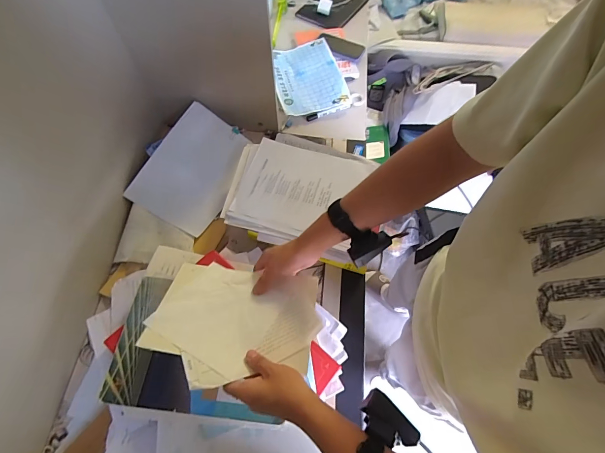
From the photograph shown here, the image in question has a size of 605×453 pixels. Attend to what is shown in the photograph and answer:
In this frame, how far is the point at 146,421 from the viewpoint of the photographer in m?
0.531

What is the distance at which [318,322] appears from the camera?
499mm

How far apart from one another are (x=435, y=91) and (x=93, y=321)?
4.941 feet

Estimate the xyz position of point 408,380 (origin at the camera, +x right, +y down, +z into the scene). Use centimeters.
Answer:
(20.9, 30.3, 64.2)

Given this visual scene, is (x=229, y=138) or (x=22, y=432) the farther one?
(x=229, y=138)

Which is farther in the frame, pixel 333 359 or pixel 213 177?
pixel 213 177

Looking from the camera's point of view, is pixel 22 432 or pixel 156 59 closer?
pixel 22 432

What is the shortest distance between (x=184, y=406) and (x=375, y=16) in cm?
177.2

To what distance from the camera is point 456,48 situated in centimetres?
149.3

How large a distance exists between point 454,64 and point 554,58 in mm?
1460

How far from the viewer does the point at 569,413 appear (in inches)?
9.28

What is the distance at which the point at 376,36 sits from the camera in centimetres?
161.7

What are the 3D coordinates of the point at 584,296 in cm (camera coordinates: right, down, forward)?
(22.4, 5.6, 25.9)

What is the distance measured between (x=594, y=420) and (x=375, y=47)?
5.201 feet

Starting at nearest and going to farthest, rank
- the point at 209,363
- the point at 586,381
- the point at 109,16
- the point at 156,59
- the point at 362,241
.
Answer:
the point at 586,381, the point at 209,363, the point at 362,241, the point at 109,16, the point at 156,59

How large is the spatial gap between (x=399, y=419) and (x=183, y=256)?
50.1cm

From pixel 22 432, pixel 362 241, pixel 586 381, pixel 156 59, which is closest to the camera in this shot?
pixel 586 381

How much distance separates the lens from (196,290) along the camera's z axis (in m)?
0.559

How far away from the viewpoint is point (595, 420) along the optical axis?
8.58 inches

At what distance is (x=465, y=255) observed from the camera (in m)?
0.398

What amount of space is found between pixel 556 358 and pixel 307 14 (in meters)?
1.267

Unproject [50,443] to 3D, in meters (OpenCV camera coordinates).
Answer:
(-0.467, 0.402, 0.604)

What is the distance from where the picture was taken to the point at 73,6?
2.053ft
